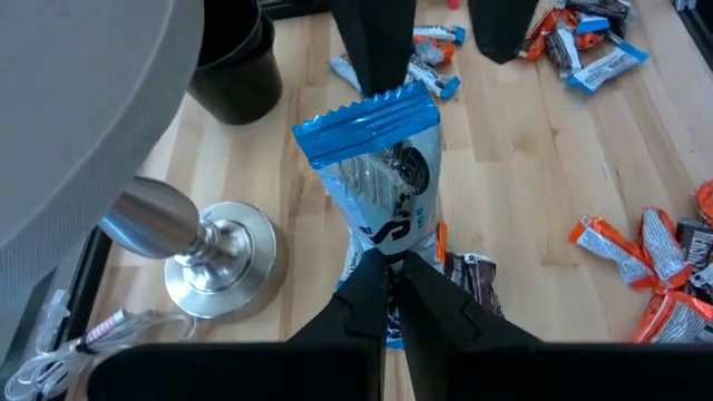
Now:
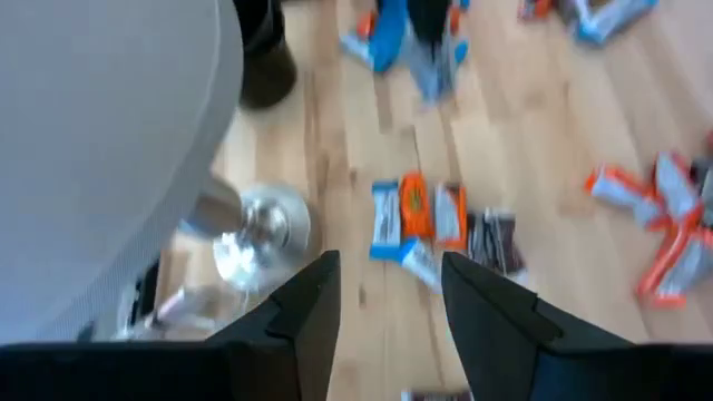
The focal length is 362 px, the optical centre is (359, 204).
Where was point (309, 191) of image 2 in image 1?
[279, 214]
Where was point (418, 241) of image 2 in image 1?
hidden
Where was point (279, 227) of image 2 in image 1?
[241, 251]
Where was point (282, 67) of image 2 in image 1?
[265, 81]
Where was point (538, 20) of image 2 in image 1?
[530, 65]
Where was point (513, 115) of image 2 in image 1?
[499, 155]
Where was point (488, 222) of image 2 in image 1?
[468, 263]
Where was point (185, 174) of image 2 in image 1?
[98, 177]
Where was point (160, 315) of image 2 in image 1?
[90, 341]
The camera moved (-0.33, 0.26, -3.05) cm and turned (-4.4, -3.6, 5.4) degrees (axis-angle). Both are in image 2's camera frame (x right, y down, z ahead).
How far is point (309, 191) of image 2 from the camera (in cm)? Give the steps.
In image 1: (279, 214)
Lens distortion: small
Without the rotation = (279, 214) rotated by (4.4, 3.6, -5.4) degrees = (303, 193)
Parallax in x = 303 - 309 = -6 px, too small to triangulate
Depth ≈ 46.0 cm
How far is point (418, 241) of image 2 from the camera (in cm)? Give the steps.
In image 1: hidden, so can't triangulate
Depth ≈ 38.7 cm
